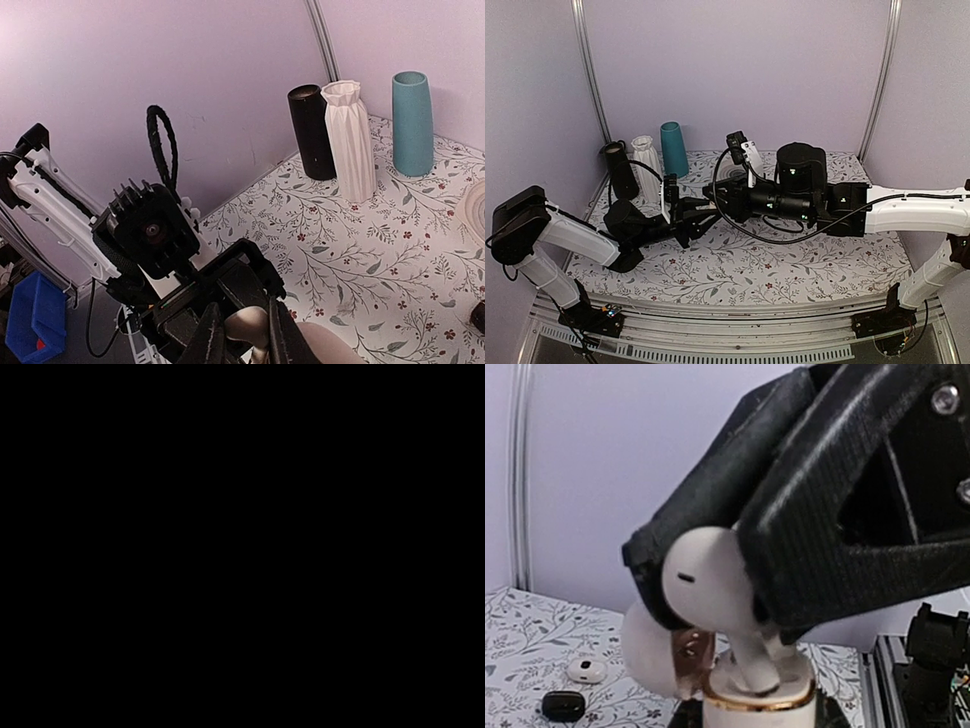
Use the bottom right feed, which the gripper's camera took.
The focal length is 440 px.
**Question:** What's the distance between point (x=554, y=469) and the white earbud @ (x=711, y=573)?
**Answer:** 848 millimeters

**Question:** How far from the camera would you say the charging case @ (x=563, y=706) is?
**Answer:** 469 millimeters

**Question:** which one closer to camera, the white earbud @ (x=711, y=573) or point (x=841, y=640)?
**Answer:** the white earbud @ (x=711, y=573)

